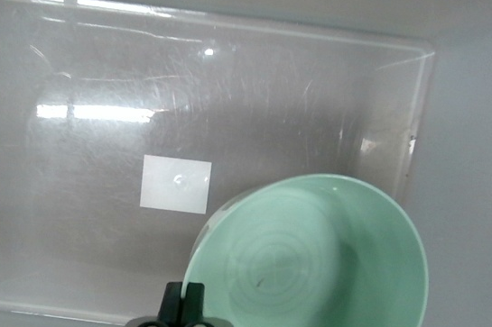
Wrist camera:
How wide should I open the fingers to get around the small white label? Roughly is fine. 44 millimeters.
